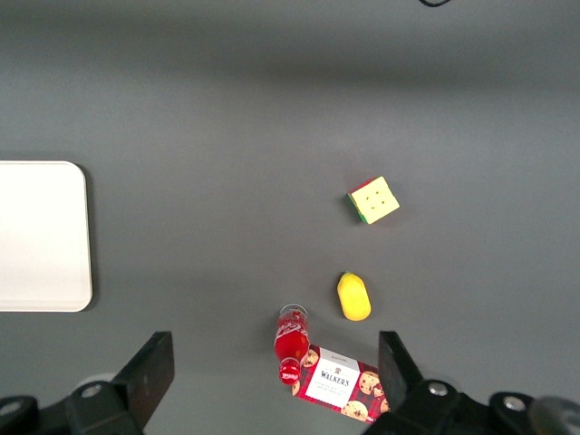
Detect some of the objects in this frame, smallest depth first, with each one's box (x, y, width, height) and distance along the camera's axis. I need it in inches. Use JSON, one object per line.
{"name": "red soda bottle", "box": [275, 304, 35, 81], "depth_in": 19.4}
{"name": "yellow toy cube", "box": [348, 177, 52, 47], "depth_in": 21.5}
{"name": "yellow mango", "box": [337, 272, 35, 49], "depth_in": 22.6}
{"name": "red cookie box", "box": [292, 344, 97, 80], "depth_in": 23.6}
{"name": "white tray", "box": [0, 161, 92, 151], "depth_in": 24.2}

